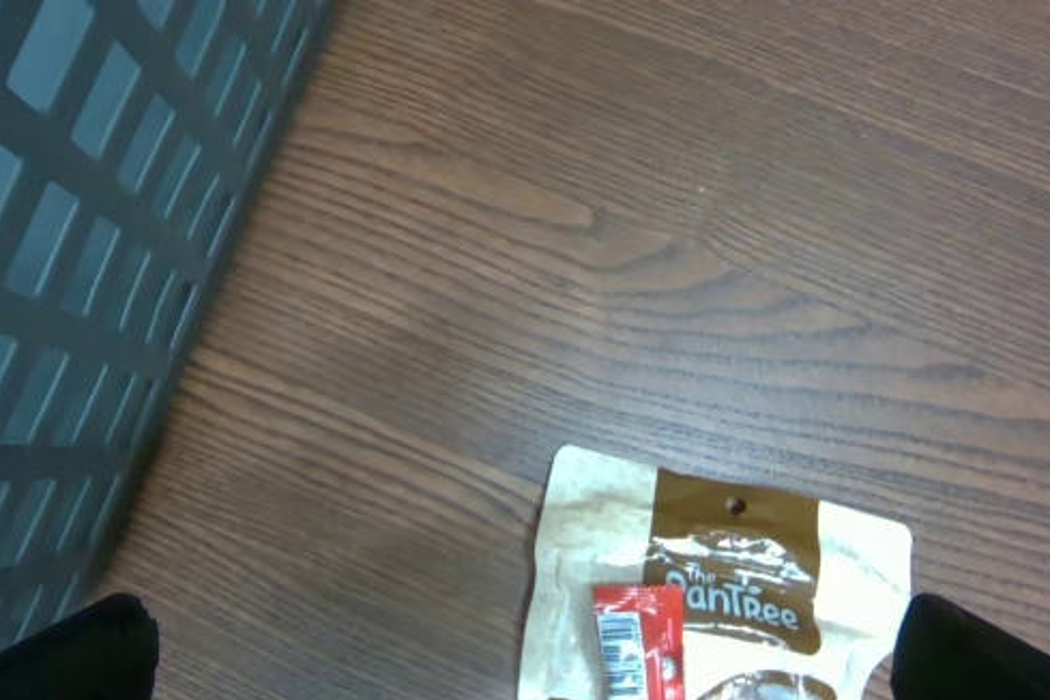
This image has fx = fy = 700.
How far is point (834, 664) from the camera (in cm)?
26.7
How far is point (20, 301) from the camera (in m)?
0.166
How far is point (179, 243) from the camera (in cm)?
24.0
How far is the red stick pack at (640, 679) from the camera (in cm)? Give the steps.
True size ≈ 2.7 cm
Edges: (608, 680), (681, 678)
Apparent size = sqrt((681 - 608)^2 + (680 - 678)^2) = 73 px
Depth = focal length * true size / apparent size = 700 * 2.7 / 73 = 25.9 cm
